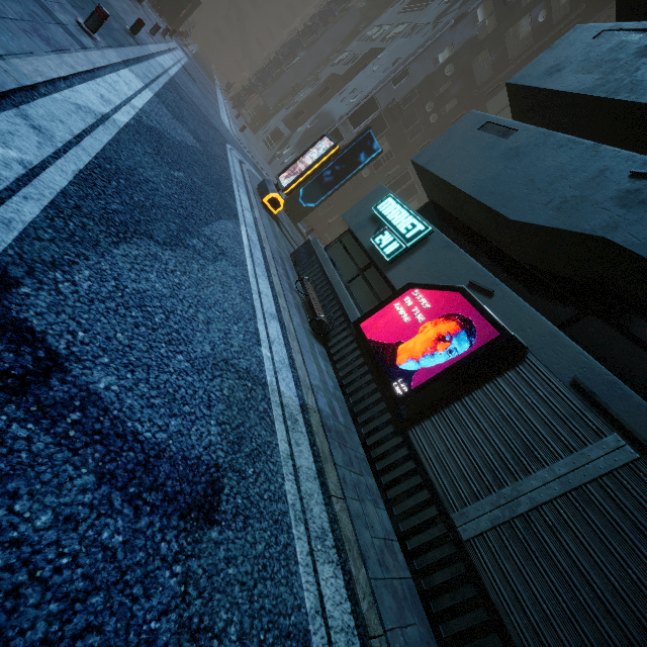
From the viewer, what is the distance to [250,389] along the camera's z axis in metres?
3.76

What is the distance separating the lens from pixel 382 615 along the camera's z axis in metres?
3.19

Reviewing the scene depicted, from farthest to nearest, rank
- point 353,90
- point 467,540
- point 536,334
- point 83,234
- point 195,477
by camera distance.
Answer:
point 353,90, point 536,334, point 467,540, point 83,234, point 195,477

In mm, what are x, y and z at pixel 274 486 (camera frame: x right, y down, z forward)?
(-468, 1557, 3086)

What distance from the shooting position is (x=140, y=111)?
6629 millimetres

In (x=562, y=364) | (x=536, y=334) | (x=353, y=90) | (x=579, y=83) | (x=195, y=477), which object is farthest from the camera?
(x=353, y=90)

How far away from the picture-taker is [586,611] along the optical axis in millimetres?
3197

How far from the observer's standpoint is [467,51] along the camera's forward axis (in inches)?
841

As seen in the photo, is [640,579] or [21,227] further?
[640,579]

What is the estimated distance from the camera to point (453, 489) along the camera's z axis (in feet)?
14.4

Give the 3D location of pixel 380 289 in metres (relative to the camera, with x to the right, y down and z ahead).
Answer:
(1.37, -0.81, 7.76)

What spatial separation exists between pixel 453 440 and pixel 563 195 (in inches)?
191

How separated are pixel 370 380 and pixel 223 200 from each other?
5539 mm

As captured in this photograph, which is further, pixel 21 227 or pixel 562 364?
pixel 562 364

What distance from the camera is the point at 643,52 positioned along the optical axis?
6.54 metres

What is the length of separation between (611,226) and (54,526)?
7.24 meters

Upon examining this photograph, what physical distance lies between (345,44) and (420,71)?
48.4 ft

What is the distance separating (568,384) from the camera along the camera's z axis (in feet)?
14.1

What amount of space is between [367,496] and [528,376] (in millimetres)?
2829

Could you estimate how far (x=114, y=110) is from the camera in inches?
217

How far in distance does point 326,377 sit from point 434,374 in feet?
6.32

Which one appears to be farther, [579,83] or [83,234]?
[579,83]

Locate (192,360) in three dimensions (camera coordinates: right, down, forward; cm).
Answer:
(-130, 37, 321)
